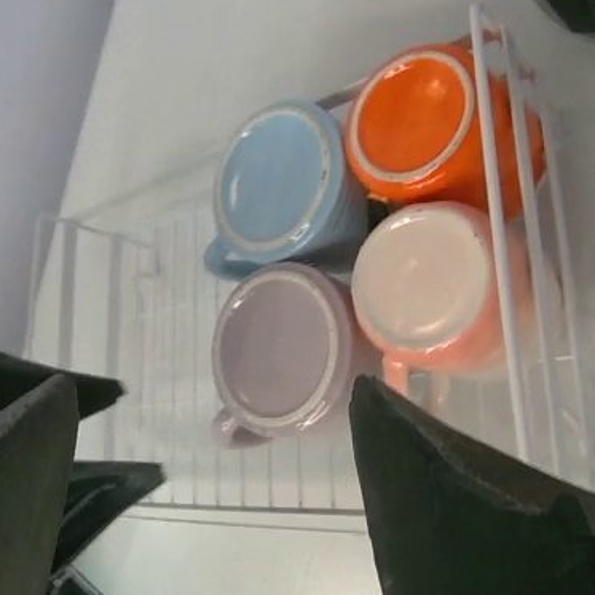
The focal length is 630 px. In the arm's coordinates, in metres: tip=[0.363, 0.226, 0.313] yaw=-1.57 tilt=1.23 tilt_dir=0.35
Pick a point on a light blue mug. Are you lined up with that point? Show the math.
Light blue mug: pixel (287, 201)
Where the gripper would land if lowered straight down: (565, 409)
Error right in the image ≈ -0.108 m
Error up in the image ≈ 0.122 m
Image right, in the arm's axes = (cos(yaw), sin(yaw)) = (cos(-1.57), sin(-1.57)) = (0.001, -1.000)
Image up, in the arm's axes = (-sin(yaw), cos(yaw)) = (1.000, 0.001)
Move = error right * image right + error up * image up = -0.108 * (0.001, -1.000) + 0.122 * (1.000, 0.001) = (0.122, 0.108) m
Goal = tip + move = (0.363, 0.226) + (0.122, 0.108) = (0.485, 0.334) m
Length of the move = sqrt(0.122^2 + 0.108^2) = 0.163 m
Lined up (within 0.02 m)? 0.163 >= 0.02, so no
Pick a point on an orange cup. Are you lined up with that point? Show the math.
Orange cup: pixel (412, 134)
Where the gripper would land if lowered straight down: (565, 409)
Error right in the image ≈ -0.028 m
Error up in the image ≈ 0.139 m
Image right, in the arm's axes = (cos(yaw), sin(yaw)) = (cos(-1.57), sin(-1.57)) = (0.001, -1.000)
Image up, in the arm's axes = (-sin(yaw), cos(yaw)) = (1.000, 0.001)
Move = error right * image right + error up * image up = -0.028 * (0.001, -1.000) + 0.139 * (1.000, 0.001) = (0.139, 0.028) m
Goal = tip + move = (0.363, 0.226) + (0.139, 0.028) = (0.502, 0.254) m
Length of the move = sqrt(0.139^2 + 0.028^2) = 0.142 m
Lined up (within 0.02 m)? 0.142 >= 0.02, so no
